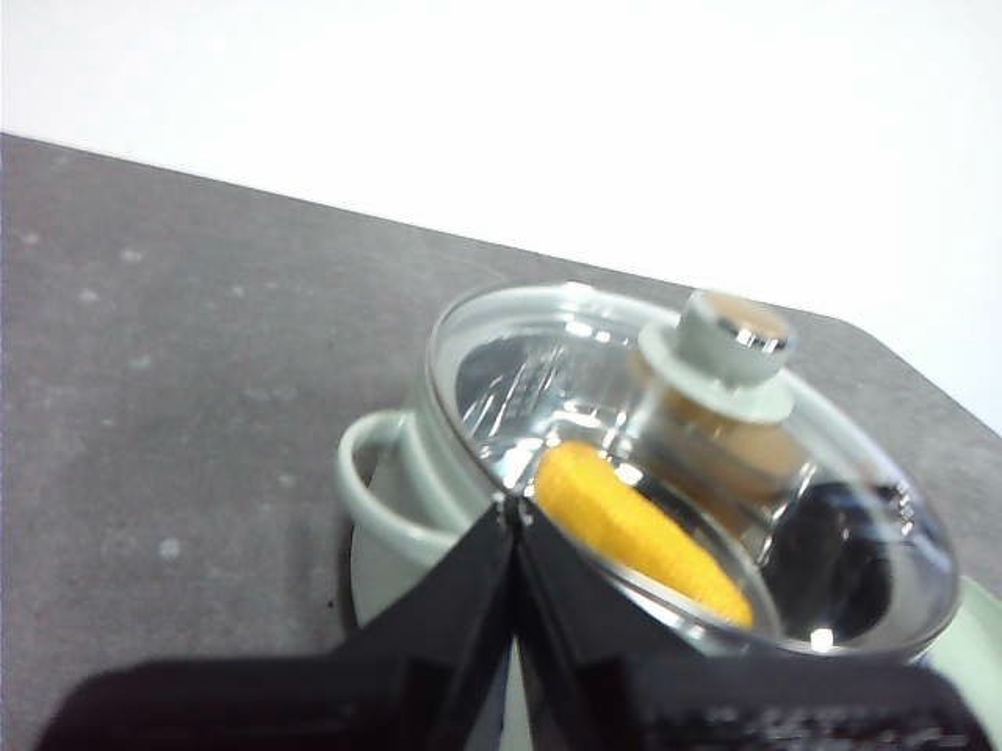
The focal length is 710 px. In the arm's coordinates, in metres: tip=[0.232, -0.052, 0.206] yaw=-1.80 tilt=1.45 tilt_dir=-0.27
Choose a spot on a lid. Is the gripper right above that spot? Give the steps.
Lid: at (836, 551)
Where the gripper would land: below the image
Error right in the image ≈ 0.199 m
Error up in the image ≈ 0.161 m
Image right, in the arm's axes = (cos(yaw), sin(yaw)) = (cos(-1.80), sin(-1.80)) = (-0.227, -0.974)
Image up, in the arm's axes = (-sin(yaw), cos(yaw)) = (0.974, -0.227)
Move = error right * image right + error up * image up = 0.199 * (-0.227, -0.974) + 0.161 * (0.974, -0.227) = (0.112, -0.230) m
Goal = tip + move = (0.232, -0.052) + (0.112, -0.230) = (0.344, -0.282) m
Length of the move = sqrt(0.112^2 + (-0.230)^2) = 0.256 m
Lined up (within 0.02 m)? 0.256 >= 0.02, so no
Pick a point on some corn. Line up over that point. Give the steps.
Corn: at (580, 488)
Where the gripper would land: below the image
Error right in the image ≈ 0.073 m
Error up in the image ≈ 0.175 m
Image right, in the arm's axes = (cos(yaw), sin(yaw)) = (cos(-1.80), sin(-1.80)) = (-0.227, -0.974)
Image up, in the arm's axes = (-sin(yaw), cos(yaw)) = (0.974, -0.227)
Move = error right * image right + error up * image up = 0.073 * (-0.227, -0.974) + 0.175 * (0.974, -0.227) = (0.154, -0.111) m
Goal = tip + move = (0.232, -0.052) + (0.154, -0.111) = (0.386, -0.163) m
Length of the move = sqrt(0.154^2 + (-0.111)^2) = 0.190 m
Lined up already (within 0.02 m)? 0.190 >= 0.02, so no
